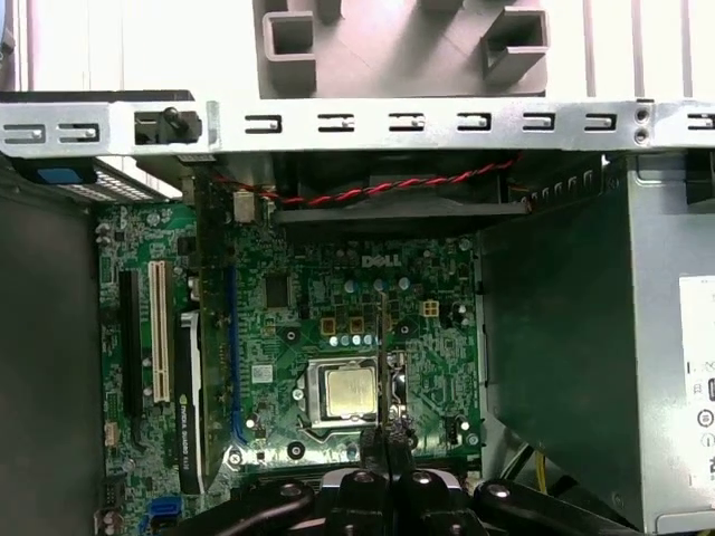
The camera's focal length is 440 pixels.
(1) Estimate depth: the spot at pixel 264,382.
Solution: 28.7 centimeters
(2) Tell me which of the spot at pixel 345,106 and the spot at pixel 44,450 sits nearer to the lens.
Solution: the spot at pixel 345,106
(3) Which is farther away in this picture, the spot at pixel 191,156 or the spot at pixel 213,345?
Solution: the spot at pixel 213,345
(4) What's the camera depth reading for the spot at pixel 652,477?
Solution: 16.0 centimeters
(5) What distance separates the spot at pixel 584,211 from the camera?
Solution: 18.8 centimeters
(6) how far is it the spot at pixel 584,211 to the spot at pixel 44,450
Solution: 27.3 centimeters
